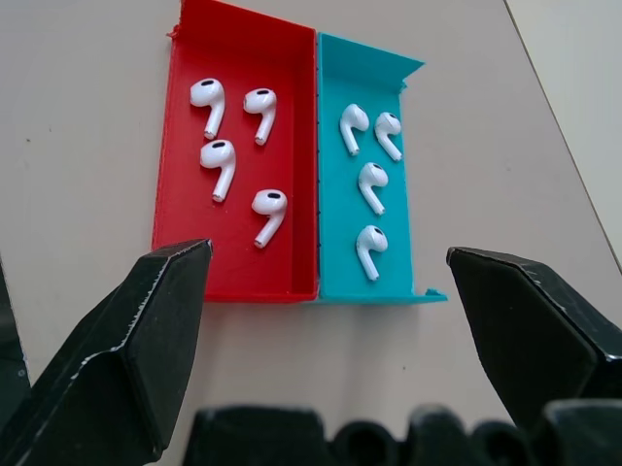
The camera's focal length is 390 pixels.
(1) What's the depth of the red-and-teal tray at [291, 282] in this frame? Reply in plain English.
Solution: Along the camera's viewing axis, the red-and-teal tray at [291, 282] is 193 mm out.
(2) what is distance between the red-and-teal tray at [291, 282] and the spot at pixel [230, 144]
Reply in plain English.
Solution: The real-world distance between the red-and-teal tray at [291, 282] and the spot at pixel [230, 144] is approximately 75 mm.
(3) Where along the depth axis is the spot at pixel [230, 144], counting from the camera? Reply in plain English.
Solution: The spot at pixel [230, 144] is at a depth of 189 mm.
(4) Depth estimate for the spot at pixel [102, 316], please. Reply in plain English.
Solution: The spot at pixel [102, 316] sits 61 mm from the camera.
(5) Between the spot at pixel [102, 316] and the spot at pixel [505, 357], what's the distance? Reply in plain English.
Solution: Measured in 3D, the distance from the spot at pixel [102, 316] to the spot at pixel [505, 357] is 78 mm.
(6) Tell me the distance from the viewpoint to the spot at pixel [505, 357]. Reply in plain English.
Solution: The depth at the spot at pixel [505, 357] is 81 mm.
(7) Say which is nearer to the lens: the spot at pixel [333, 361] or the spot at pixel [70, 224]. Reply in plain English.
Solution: Of the spot at pixel [70, 224] and the spot at pixel [333, 361], the one nearer the lens is the spot at pixel [70, 224].
